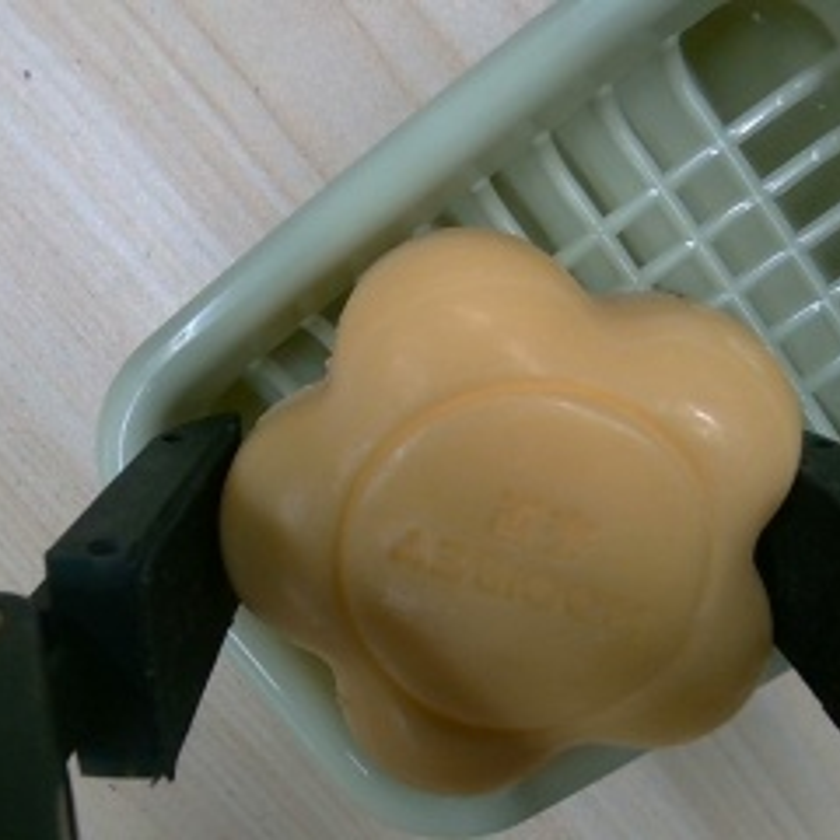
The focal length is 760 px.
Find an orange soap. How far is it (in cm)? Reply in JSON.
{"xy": [516, 533], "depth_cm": 7.2}
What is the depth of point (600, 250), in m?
0.115
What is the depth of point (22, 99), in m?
0.123
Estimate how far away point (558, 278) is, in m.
0.075
